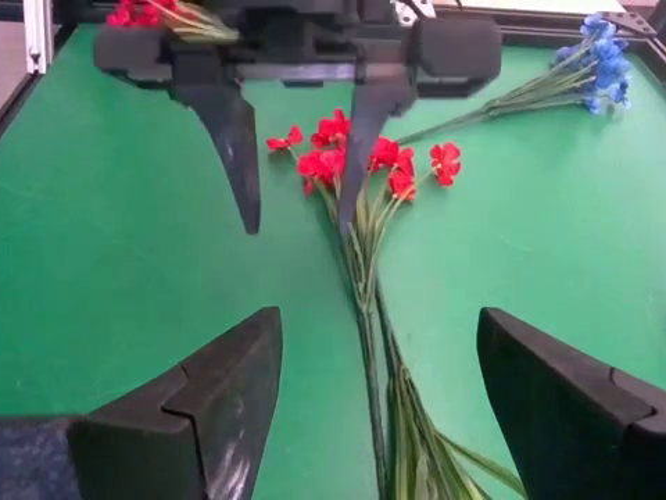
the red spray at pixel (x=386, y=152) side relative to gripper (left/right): Right
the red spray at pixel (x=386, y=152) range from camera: 390 mm
